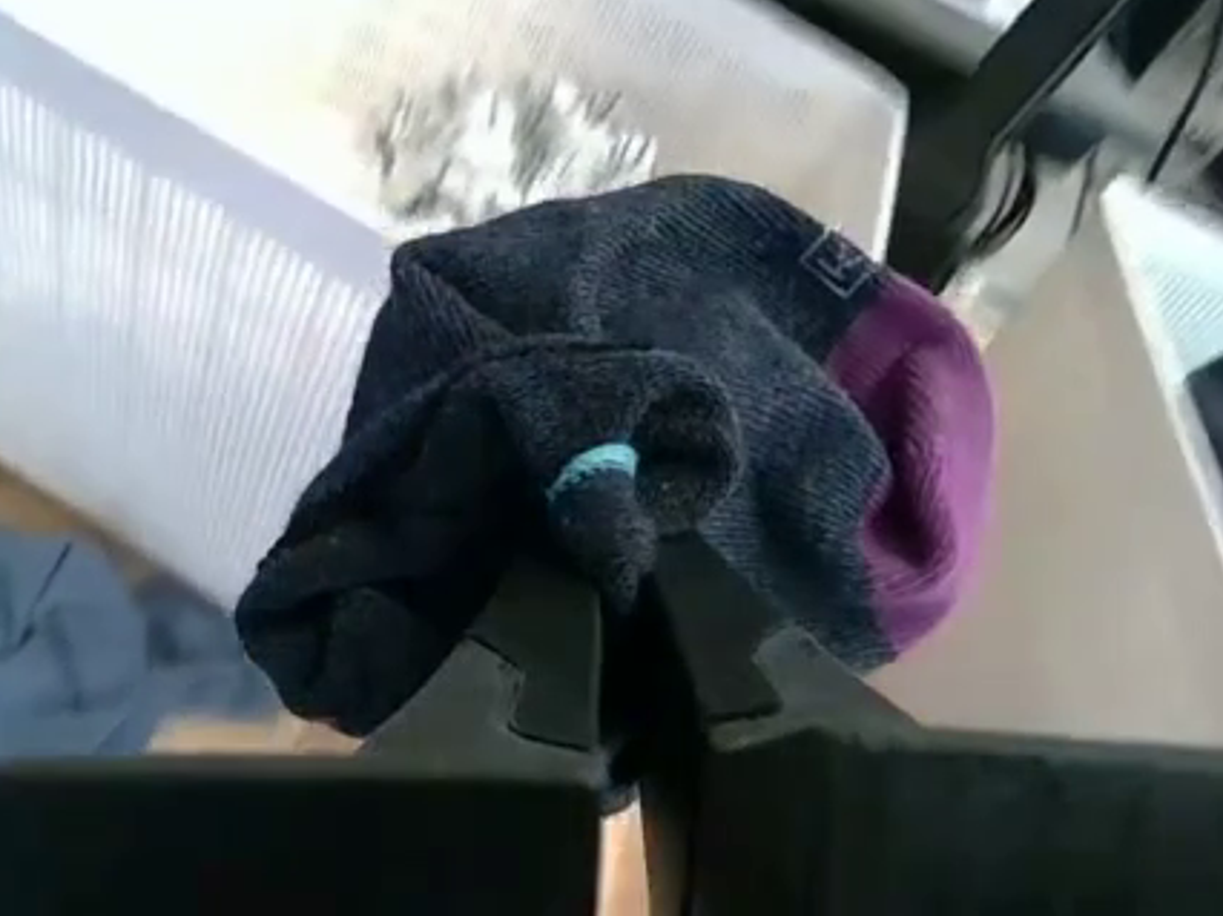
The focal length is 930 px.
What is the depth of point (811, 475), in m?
0.113
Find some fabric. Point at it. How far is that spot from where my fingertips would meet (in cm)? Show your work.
Where the fingertips would meet: pixel (574, 562), depth ≈ 10.9 cm
Fabric: pixel (650, 323), depth ≈ 11.8 cm
Ahead = object depth - fingertip depth = 11.8 - 10.9 = 0.9 cm
Right of the fingertips ≈ 1.1 cm
Down from the fingertips ≈ -2.9 cm
Straight-line distance = sqrt(ahead^2 + right^2 + down^2) = sqrt(0.9^2 + 1.1^2 + (-2.9)^2) = 3.2 cm
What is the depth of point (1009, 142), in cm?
55.4
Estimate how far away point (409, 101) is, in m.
0.415
